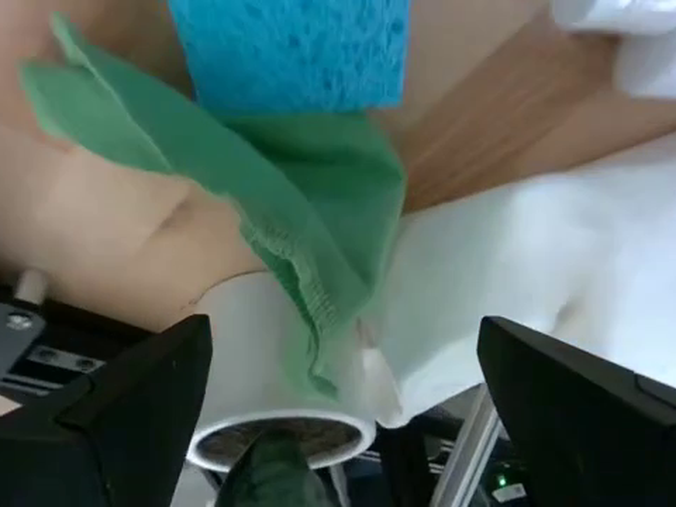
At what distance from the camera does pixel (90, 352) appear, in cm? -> About 23.3 centimetres
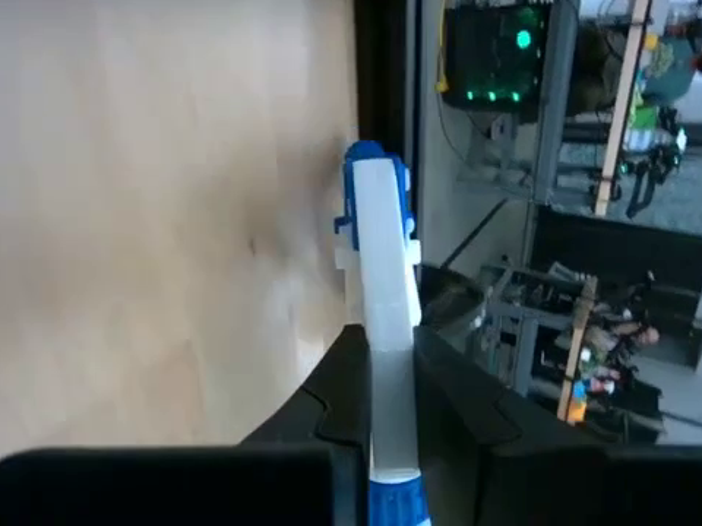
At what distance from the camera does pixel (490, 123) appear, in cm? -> About 289.8 centimetres
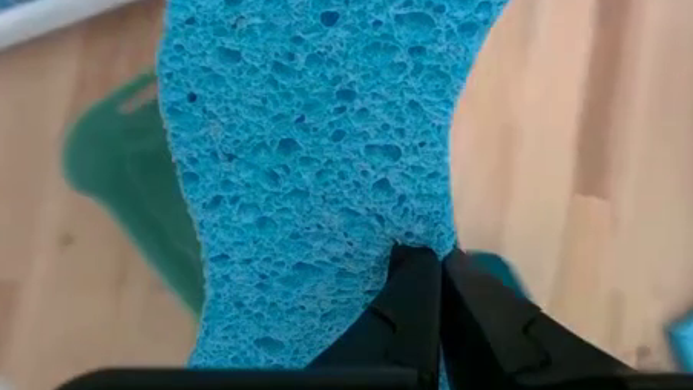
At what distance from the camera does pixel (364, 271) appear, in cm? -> About 11.6 centimetres
